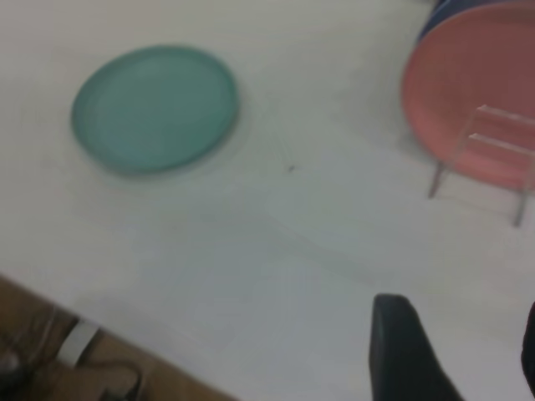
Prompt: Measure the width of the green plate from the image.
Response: The real-world width of the green plate is close to 20.5cm.

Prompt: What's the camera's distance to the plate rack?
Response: The distance from the camera to the plate rack is 51.8cm.

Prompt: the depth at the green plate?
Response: Looking through the camera, the green plate is about 63.9cm away.

